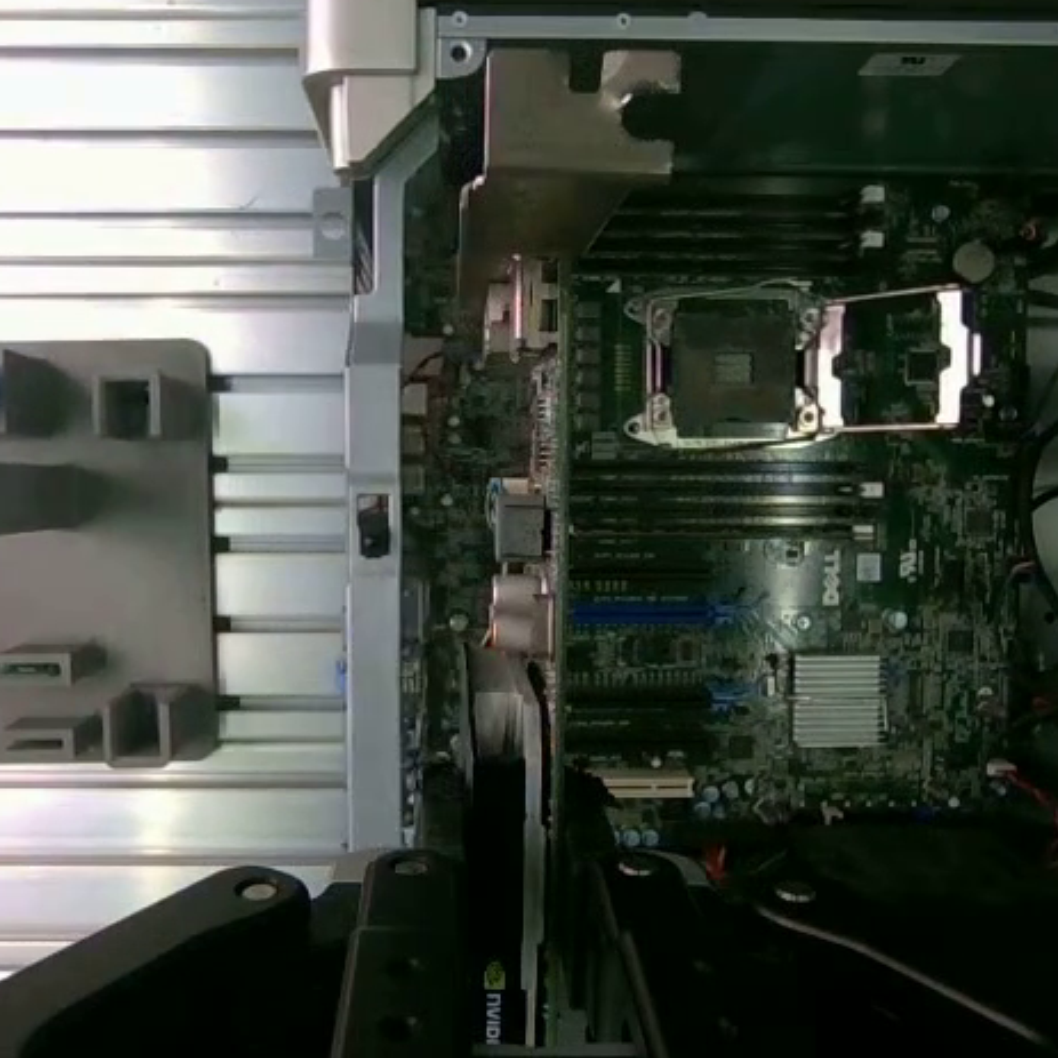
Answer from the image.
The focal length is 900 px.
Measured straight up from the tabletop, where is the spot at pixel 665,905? 350 millimetres
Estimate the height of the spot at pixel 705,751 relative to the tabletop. 17 millimetres
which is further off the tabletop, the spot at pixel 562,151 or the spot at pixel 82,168 the spot at pixel 562,151
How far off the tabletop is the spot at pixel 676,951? 360 millimetres
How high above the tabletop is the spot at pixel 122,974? 366 millimetres
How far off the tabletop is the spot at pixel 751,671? 16 millimetres
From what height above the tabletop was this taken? 445 millimetres
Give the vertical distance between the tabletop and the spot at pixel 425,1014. 371 millimetres
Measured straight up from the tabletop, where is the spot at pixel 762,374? 18 millimetres
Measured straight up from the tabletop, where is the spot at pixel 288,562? 0 millimetres
